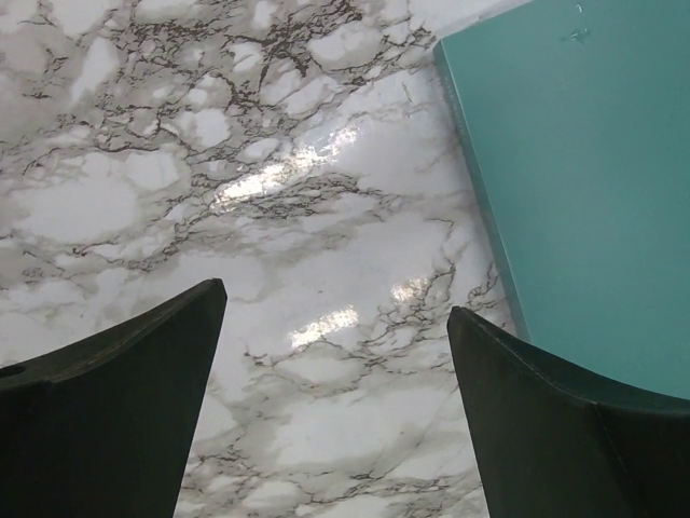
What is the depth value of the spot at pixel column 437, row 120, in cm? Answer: 24.1 cm
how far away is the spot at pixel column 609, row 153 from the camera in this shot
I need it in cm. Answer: 24.1 cm
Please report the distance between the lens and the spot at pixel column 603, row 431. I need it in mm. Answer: 61 mm
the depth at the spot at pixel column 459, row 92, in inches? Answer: 9.3 in
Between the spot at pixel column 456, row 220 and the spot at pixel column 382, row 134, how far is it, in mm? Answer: 68 mm
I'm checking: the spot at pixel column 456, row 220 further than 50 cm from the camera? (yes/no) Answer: No
